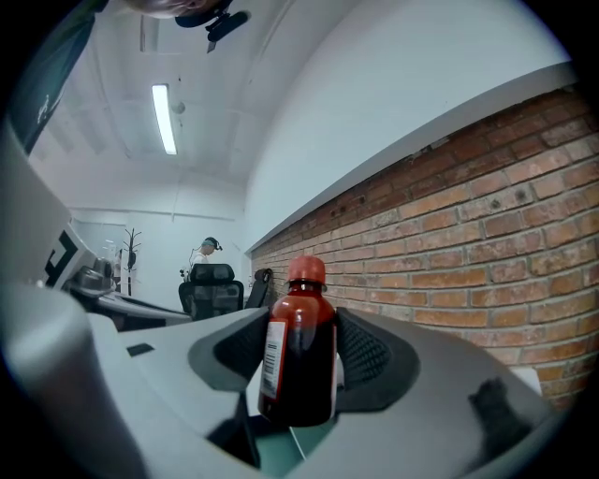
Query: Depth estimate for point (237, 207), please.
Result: 296 cm
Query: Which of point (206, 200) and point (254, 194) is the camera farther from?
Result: point (206, 200)
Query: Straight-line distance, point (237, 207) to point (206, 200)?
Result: 69 cm
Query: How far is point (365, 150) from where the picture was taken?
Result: 41 cm
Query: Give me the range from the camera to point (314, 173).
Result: 67 cm
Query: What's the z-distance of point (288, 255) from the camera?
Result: 120 cm
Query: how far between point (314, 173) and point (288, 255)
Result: 73 cm
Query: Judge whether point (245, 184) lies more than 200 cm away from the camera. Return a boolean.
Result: true
